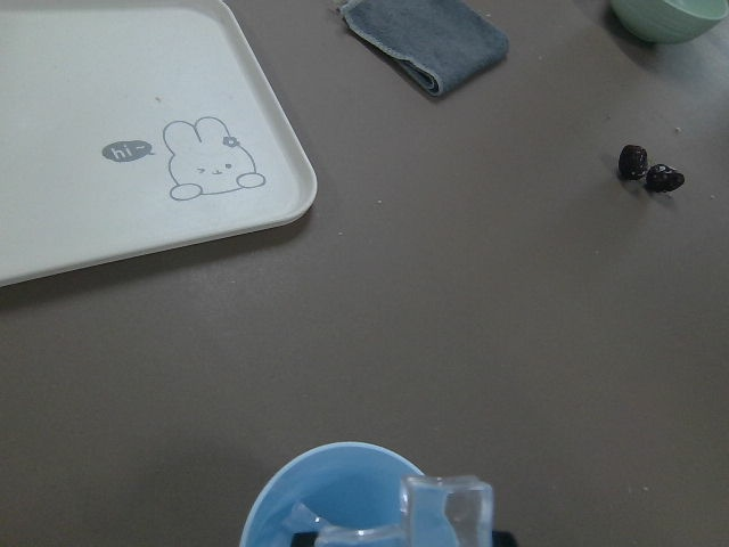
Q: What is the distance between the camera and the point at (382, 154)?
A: 38.8 cm
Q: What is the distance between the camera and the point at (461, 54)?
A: 46.1 cm
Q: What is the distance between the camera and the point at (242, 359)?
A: 28.1 cm
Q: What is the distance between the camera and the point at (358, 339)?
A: 30.7 cm
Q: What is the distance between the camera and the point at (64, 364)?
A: 25.5 cm
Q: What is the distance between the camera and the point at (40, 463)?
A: 23.2 cm
